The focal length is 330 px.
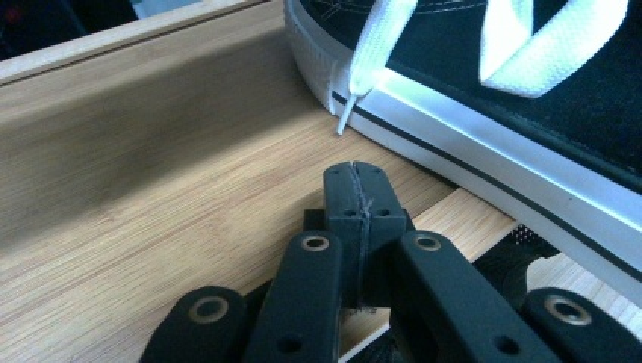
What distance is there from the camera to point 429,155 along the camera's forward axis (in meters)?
0.116

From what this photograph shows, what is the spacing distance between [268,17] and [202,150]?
0.116 meters

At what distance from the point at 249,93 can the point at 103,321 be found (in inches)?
4.34

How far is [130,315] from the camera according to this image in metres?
0.095

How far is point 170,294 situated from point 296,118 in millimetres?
85

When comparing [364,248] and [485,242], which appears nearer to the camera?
[364,248]

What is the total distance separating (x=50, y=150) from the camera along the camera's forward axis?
5.59 inches

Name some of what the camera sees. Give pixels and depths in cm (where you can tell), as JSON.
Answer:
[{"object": "black sneaker", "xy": [532, 114]}, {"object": "wooden shelf", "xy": [153, 198], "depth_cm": 12.2}]

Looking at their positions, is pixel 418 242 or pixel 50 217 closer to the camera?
pixel 418 242

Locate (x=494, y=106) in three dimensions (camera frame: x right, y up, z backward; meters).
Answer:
(0.052, 0.023, -0.098)

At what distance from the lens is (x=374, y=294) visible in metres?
0.077

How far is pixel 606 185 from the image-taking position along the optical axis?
8.5cm

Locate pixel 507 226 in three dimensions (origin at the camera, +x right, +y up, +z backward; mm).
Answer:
(59, -14, -103)

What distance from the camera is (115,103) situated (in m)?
0.160

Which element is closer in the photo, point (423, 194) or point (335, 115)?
point (423, 194)

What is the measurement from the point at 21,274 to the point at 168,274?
49 mm

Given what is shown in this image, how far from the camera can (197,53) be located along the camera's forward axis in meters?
0.185

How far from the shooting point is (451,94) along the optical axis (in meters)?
0.103
